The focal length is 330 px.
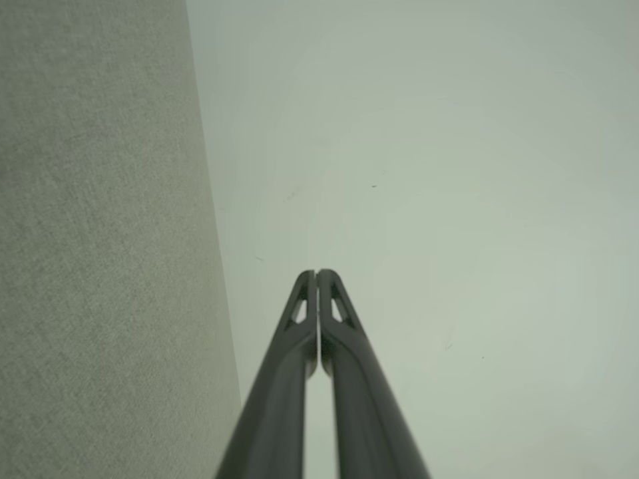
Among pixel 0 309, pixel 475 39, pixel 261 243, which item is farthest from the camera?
pixel 261 243

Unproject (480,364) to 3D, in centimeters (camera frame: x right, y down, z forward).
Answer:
(34.4, 26.8, 71.0)

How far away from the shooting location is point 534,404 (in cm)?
74.6

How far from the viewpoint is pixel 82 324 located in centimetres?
15.0

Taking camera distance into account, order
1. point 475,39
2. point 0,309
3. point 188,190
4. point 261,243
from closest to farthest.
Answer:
point 0,309
point 188,190
point 475,39
point 261,243

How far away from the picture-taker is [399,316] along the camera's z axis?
673 mm

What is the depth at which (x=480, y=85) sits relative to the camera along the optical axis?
477mm

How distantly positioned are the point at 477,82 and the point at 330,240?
342 millimetres

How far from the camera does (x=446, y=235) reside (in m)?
0.59

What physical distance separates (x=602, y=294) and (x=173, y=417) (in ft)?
2.45

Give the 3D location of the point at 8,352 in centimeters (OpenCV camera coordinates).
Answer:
(-11.8, 4.3, 11.5)

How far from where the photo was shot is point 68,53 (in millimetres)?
139

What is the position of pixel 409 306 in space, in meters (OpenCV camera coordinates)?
(0.178, 0.133, 0.659)

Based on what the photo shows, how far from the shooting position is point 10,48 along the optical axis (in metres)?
0.11

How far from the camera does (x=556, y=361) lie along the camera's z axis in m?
0.69

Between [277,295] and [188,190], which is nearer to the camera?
[188,190]

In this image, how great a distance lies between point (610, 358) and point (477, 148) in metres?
0.55

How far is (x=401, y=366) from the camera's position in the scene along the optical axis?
2.417 feet

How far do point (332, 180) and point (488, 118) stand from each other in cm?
25.9

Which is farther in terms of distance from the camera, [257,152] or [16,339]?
[257,152]

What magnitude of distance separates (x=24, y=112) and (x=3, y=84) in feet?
0.04

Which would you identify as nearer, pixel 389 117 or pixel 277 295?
pixel 389 117

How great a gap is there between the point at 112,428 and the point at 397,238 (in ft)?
1.66
